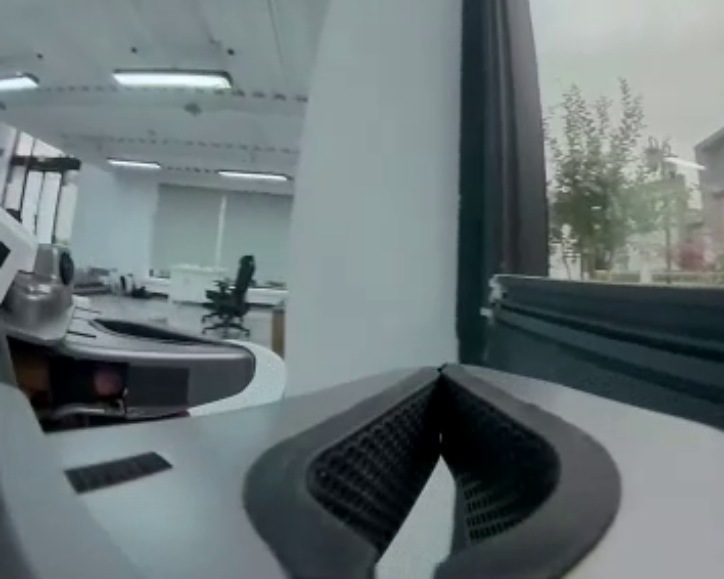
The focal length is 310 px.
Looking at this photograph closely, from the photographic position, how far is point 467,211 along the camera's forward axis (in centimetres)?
41.3

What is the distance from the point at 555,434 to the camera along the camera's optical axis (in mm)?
64

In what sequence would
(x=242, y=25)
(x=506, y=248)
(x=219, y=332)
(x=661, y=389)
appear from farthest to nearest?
(x=219, y=332), (x=242, y=25), (x=506, y=248), (x=661, y=389)

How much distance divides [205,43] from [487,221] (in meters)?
3.104

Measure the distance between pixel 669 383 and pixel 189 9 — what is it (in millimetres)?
3071

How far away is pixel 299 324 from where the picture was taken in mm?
426

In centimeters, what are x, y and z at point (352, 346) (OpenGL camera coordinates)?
(-1.3, -7.6, -43.0)

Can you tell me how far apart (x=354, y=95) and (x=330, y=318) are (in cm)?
31.8

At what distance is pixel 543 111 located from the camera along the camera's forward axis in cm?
36.0

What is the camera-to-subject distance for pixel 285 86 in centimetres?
284.3

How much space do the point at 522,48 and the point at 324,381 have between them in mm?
589

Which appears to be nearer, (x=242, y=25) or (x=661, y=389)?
(x=661, y=389)

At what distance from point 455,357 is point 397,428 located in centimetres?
36.6

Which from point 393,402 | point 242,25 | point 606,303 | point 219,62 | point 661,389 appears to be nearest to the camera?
point 393,402

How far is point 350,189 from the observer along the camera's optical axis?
414 millimetres

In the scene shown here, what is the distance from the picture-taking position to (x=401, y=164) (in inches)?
16.25

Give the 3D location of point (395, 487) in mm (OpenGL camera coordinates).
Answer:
(8, -63, -96)

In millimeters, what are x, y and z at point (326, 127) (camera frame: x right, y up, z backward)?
(-59, 222, -406)

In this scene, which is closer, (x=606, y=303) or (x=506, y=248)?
(x=606, y=303)

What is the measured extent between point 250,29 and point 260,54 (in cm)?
33.0

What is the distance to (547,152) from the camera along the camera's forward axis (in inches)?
14.33

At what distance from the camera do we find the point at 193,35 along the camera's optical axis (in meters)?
2.045

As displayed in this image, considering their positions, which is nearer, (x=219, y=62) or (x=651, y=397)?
(x=651, y=397)
